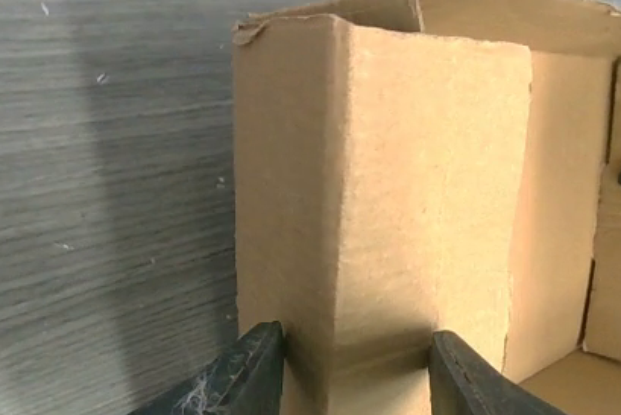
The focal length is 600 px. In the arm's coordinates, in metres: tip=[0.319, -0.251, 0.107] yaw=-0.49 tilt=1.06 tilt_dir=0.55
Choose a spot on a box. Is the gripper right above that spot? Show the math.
Box: at (438, 133)
Spot straight below the gripper: (350, 331)
Error right in the picture ≈ 0.005 m
Error up in the picture ≈ 0.047 m
Picture right, in the arm's axes = (cos(yaw), sin(yaw)) = (cos(-0.49), sin(-0.49)) = (0.882, -0.471)
Picture up, in the arm's axes = (-sin(yaw), cos(yaw)) = (0.471, 0.882)
Move = error right * picture right + error up * picture up = 0.005 * (0.882, -0.471) + 0.047 * (0.471, 0.882) = (0.027, 0.039) m
New position = tip + move = (0.319, -0.251) + (0.027, 0.039) = (0.346, -0.212) m
Distance to move = sqrt(0.027^2 + 0.039^2) = 0.047 m
Lined up (within 0.02 m)? 0.047 >= 0.02, so no
